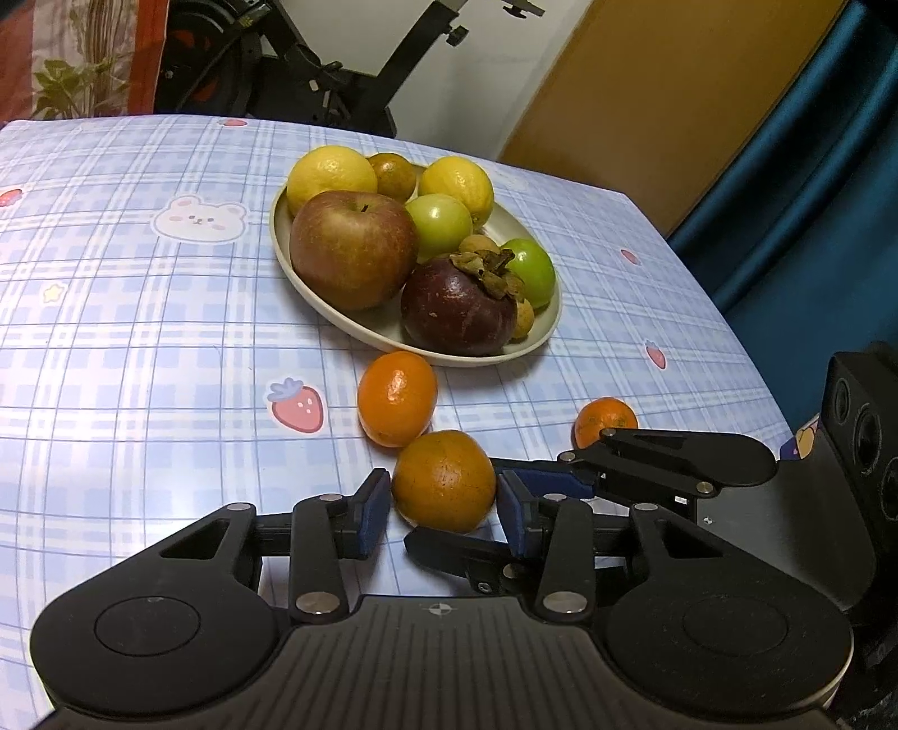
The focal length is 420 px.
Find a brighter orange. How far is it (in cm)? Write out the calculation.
Pixel: (397, 397)
Edges: (392, 448), (401, 352)
Span in the image = √((401 - 392)² + (448 - 352)²) = 96 px
Real span ≈ 4.1 cm
Distance from the camera = focal length · real span / span in the image = 420 · 4.1 / 96 = 17.9 cm
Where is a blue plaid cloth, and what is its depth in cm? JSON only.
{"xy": [141, 337], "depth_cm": 16.6}
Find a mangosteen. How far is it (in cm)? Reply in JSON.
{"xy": [458, 309], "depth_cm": 18.8}
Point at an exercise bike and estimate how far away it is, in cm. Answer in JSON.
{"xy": [337, 68], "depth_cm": 62.4}
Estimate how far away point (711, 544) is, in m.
0.067
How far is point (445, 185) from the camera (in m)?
0.259
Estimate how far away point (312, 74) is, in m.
0.607
